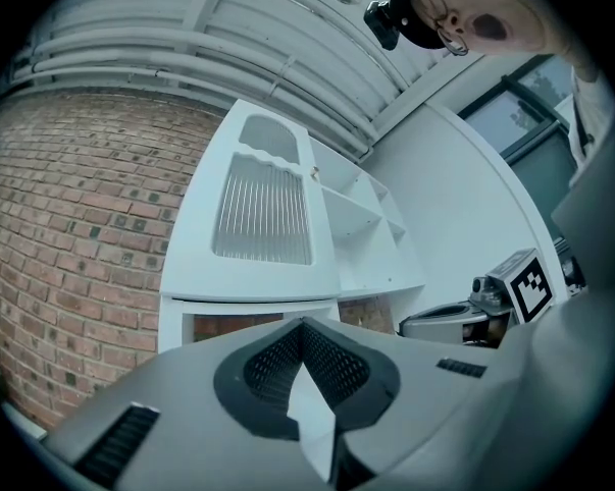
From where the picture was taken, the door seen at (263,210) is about twenty-nine centimetres away.
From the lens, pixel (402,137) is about one hundred fifteen centimetres away.
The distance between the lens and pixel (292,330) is nine centimetres.
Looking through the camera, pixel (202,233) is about twenty centimetres away.
